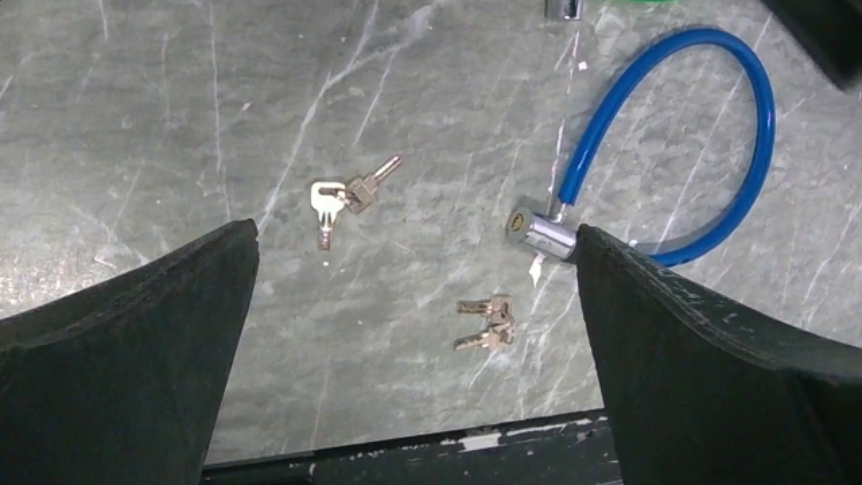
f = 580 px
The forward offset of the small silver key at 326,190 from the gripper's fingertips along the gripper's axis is 11.3 cm.
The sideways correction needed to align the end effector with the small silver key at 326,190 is 5.7 cm left.
